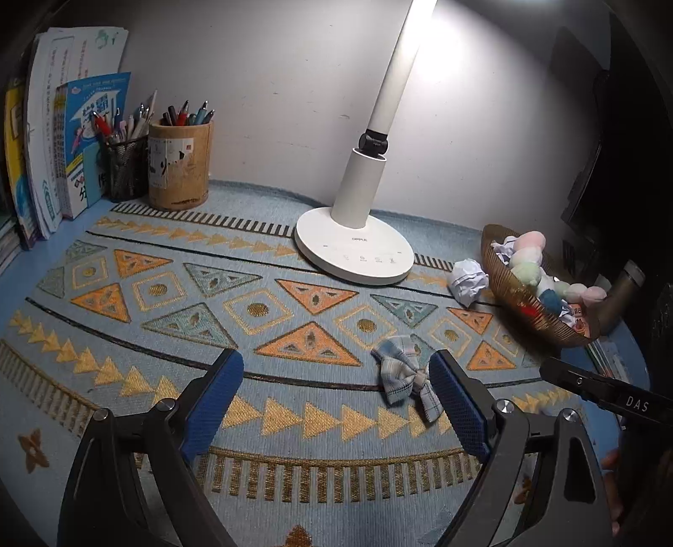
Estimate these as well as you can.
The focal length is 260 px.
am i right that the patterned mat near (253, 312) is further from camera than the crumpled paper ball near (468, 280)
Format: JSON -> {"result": false}
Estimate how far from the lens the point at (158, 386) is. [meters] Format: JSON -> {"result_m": 0.139}
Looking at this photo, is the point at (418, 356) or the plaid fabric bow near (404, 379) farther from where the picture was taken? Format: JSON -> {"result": "point at (418, 356)"}
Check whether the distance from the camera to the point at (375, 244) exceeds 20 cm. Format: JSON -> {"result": true}
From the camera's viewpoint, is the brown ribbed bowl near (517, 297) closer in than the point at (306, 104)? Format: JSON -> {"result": true}
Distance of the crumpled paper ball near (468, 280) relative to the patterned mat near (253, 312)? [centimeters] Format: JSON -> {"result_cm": 24.8}
